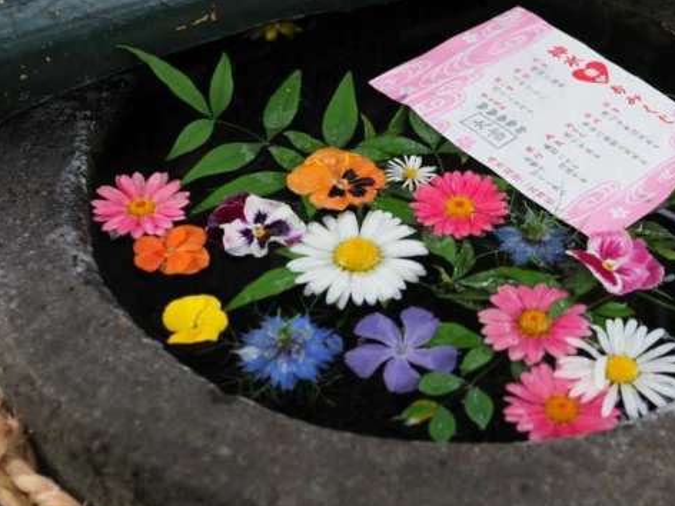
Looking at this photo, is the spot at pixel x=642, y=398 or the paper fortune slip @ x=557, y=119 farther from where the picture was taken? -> The paper fortune slip @ x=557, y=119
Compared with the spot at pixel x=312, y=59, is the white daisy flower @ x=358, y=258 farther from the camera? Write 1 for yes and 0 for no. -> 0
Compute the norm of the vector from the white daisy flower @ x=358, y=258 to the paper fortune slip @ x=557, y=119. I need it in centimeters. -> 14.2 centimeters
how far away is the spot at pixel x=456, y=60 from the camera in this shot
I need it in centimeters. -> 93.7 centimeters
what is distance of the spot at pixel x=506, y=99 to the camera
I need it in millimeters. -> 916 millimeters
